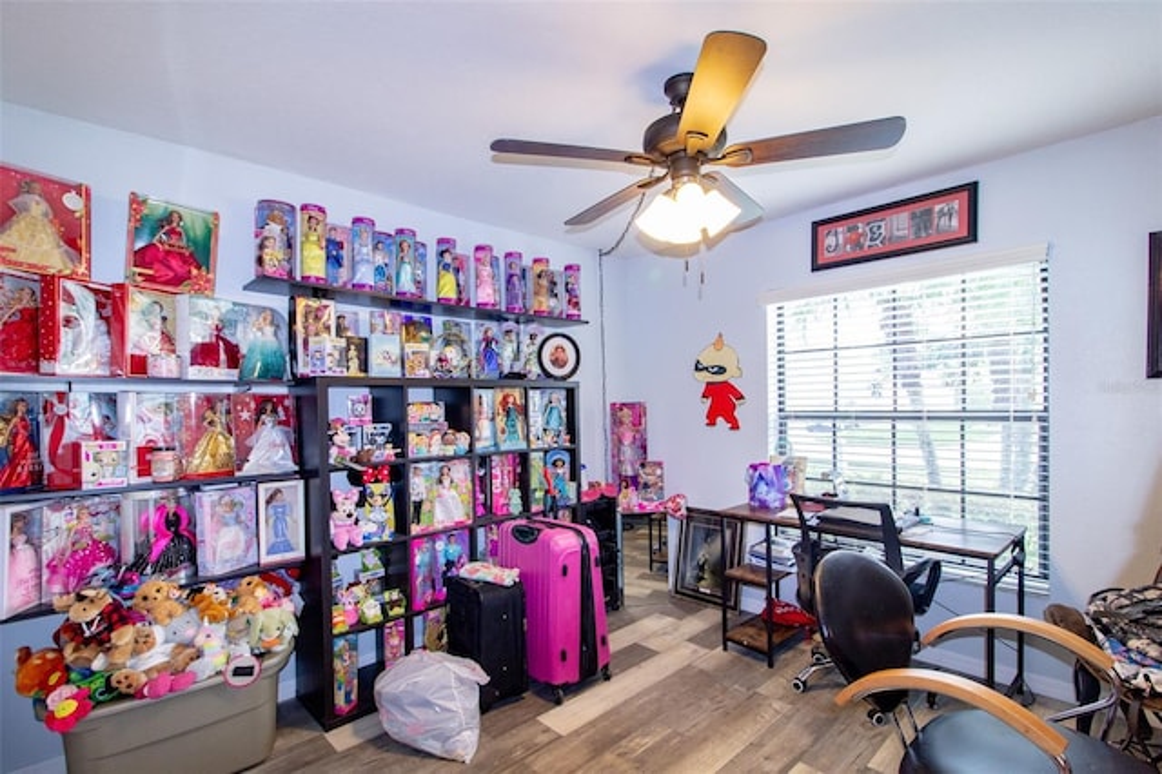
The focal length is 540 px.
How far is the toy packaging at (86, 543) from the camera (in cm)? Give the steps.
Endpoints: (74, 499), (74, 591)
Real size: about 33.5 cm
Size in the image = 591 - 499 = 92 px
Distance = focal length * real size / size in the image = 540 * 33.5 / 92 = 196.6 cm
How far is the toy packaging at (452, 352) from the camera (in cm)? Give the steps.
Endpoints: (452, 318), (452, 378)
Real size: about 34.0 cm
Size in the image = 378 - 318 = 60 px
Distance = focal length * real size / size in the image = 540 * 34.0 / 60 = 306.0 cm
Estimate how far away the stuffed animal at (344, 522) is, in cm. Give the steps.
Endpoints: (340, 489), (347, 549)
Real size: about 27.2 cm
Size in the image = sqrt((347 - 340)^2 + (549 - 489)^2) = 60 px
Distance = focal length * real size / size in the image = 540 * 27.2 / 60 = 244.8 cm
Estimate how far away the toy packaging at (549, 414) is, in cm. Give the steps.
Endpoints: (549, 388), (549, 447)
Real size: about 36.6 cm
Size in the image = 447 - 388 = 59 px
Distance = focal length * real size / size in the image = 540 * 36.6 / 59 = 335.0 cm
